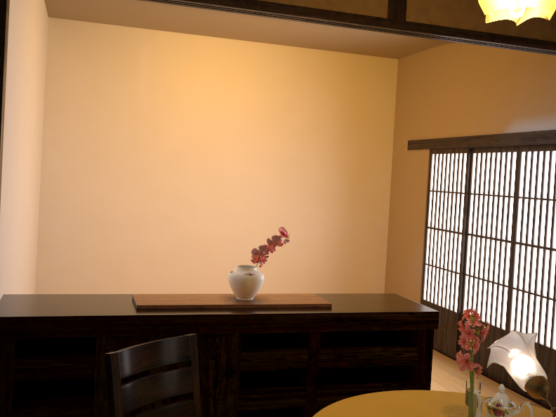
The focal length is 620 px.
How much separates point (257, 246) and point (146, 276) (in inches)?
48.1

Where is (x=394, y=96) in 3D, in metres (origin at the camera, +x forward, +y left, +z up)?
(7.18, -1.35, 1.30)

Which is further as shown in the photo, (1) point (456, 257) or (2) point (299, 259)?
(2) point (299, 259)

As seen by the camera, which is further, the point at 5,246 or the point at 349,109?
the point at 349,109

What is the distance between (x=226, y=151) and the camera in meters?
6.63

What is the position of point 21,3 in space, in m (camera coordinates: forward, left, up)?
(3.57, 1.50, 1.19)

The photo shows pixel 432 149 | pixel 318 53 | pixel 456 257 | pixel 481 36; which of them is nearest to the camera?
pixel 481 36

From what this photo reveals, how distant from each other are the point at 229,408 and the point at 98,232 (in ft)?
12.1

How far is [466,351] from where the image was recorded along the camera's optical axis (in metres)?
5.83

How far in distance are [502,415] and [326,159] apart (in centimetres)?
495

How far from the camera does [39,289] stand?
20.2 feet

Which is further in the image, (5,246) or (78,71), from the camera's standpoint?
(78,71)

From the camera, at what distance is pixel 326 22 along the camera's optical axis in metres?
3.17

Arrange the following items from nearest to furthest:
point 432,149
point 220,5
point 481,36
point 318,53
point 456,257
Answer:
point 220,5
point 481,36
point 456,257
point 432,149
point 318,53

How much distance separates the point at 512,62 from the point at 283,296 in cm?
320

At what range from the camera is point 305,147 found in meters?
6.89

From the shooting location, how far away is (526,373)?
270 centimetres

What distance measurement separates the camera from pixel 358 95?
23.1 feet

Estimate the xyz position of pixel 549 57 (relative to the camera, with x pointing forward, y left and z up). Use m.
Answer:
(4.84, -2.11, 1.18)

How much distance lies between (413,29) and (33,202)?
357cm

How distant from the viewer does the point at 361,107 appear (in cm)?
706

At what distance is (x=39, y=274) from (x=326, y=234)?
10.0ft

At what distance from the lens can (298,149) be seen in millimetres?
6867
